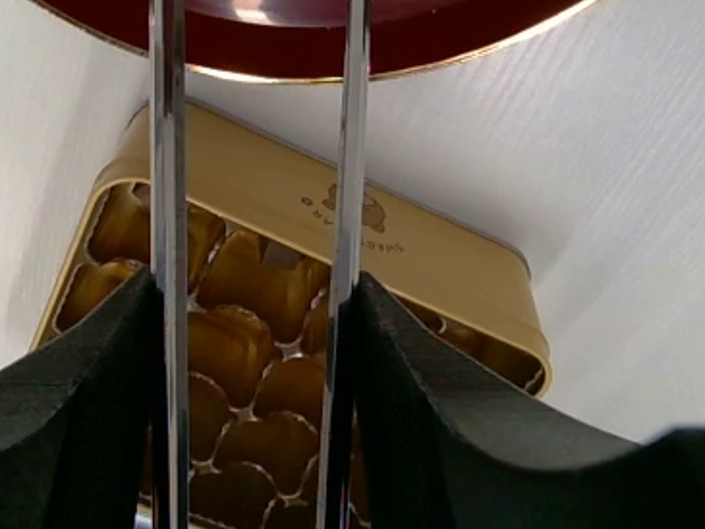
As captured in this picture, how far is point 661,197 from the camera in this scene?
307mm

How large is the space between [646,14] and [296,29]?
0.387 ft

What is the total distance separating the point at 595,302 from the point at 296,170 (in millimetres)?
147

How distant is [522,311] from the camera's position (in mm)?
295

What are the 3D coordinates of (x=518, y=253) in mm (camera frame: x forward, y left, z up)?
(325, -68, 5)

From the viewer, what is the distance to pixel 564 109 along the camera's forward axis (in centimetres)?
28.2

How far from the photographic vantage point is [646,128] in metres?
0.287

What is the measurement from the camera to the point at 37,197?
12.42 inches

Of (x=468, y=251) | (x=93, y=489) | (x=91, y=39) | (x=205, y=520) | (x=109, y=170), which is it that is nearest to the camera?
(x=93, y=489)

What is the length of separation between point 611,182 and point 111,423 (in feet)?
0.838

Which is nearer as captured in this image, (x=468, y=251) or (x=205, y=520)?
(x=468, y=251)

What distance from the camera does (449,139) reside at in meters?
0.292

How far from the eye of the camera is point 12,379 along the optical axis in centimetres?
8.6

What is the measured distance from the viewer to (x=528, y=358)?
294 millimetres

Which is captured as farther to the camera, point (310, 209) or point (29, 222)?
point (29, 222)

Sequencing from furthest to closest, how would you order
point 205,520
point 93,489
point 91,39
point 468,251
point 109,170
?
1. point 205,520
2. point 468,251
3. point 91,39
4. point 109,170
5. point 93,489

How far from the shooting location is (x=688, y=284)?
0.335 metres

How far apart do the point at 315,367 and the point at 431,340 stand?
0.227 metres

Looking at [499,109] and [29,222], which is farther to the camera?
[29,222]

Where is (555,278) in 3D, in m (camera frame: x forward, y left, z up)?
(0.335, -0.085, -0.005)

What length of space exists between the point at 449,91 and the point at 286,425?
0.161 meters

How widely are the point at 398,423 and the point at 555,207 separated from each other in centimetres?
24.6

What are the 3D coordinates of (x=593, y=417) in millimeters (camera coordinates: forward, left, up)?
(391, -116, -74)
